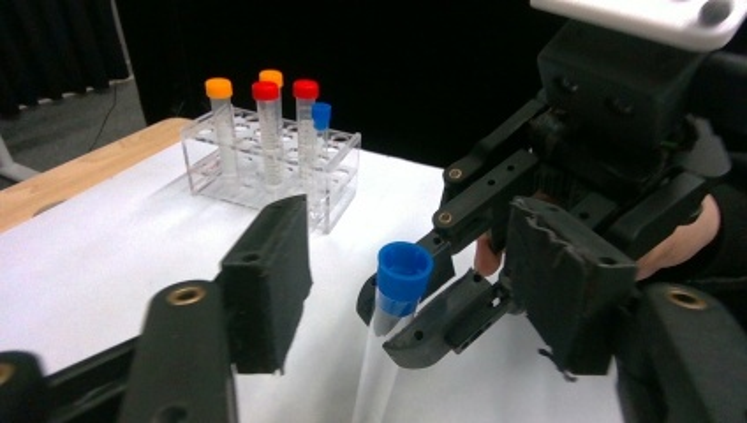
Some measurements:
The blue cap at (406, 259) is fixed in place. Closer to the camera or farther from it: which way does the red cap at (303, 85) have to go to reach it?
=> closer
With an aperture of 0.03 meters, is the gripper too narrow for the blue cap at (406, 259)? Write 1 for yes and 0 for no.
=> 0
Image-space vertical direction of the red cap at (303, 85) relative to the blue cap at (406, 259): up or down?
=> up
